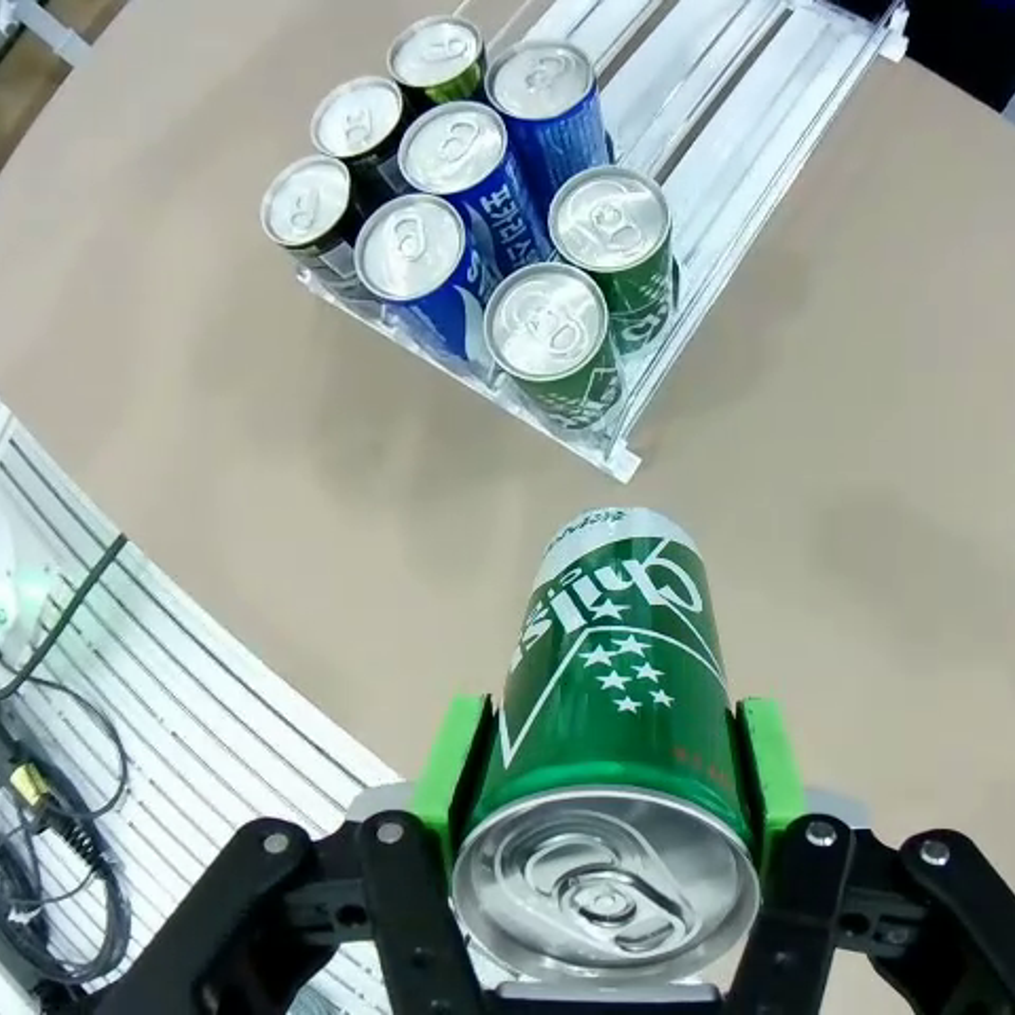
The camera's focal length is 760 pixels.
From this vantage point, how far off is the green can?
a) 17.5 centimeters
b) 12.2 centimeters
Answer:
b
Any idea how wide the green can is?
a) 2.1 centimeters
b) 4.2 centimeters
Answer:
b
